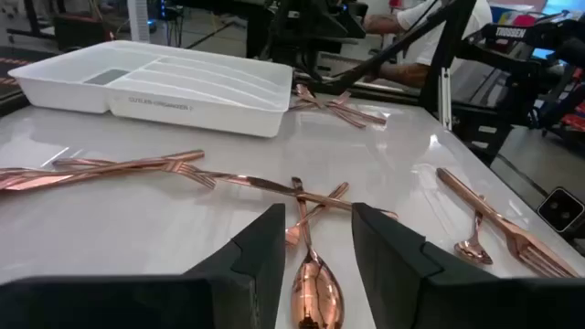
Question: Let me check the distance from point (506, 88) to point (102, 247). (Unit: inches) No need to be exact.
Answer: 35 in

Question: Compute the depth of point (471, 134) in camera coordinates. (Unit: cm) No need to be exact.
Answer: 76 cm

